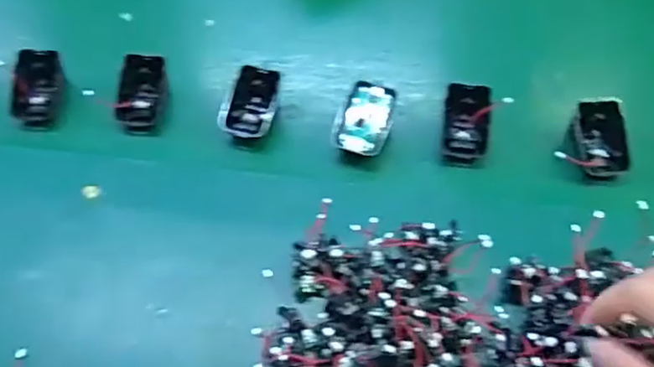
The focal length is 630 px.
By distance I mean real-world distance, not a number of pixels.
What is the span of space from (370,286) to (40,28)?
110.8 centimetres

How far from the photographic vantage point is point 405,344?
0.435 meters

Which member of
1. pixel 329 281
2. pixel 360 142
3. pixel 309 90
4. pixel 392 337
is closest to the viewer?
pixel 392 337

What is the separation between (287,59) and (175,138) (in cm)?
14.7

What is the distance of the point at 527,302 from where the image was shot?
0.465 metres

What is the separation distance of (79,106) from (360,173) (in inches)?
10.72

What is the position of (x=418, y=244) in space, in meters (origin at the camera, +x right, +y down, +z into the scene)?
(0.072, 0.048, 0.495)

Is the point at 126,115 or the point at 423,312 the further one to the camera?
the point at 126,115

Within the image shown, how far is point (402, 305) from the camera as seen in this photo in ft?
1.507

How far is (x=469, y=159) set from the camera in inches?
22.56

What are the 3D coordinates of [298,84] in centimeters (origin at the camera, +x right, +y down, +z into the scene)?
(-2.9, -9.9, 62.8)

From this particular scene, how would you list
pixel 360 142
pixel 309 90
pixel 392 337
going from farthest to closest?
pixel 309 90 → pixel 360 142 → pixel 392 337

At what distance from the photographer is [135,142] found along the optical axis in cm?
58.4

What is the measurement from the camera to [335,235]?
1.651 ft

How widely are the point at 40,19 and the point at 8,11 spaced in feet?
0.299

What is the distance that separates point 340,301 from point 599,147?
287 mm

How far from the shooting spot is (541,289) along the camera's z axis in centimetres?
47.7

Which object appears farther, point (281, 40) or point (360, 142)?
point (281, 40)

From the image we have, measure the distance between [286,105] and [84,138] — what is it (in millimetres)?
191

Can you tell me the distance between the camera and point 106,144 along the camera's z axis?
0.581 m

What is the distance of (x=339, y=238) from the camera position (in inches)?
19.90

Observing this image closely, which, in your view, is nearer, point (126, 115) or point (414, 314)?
point (414, 314)

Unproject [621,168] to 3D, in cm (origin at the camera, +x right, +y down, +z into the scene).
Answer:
(26.6, -1.3, 56.6)
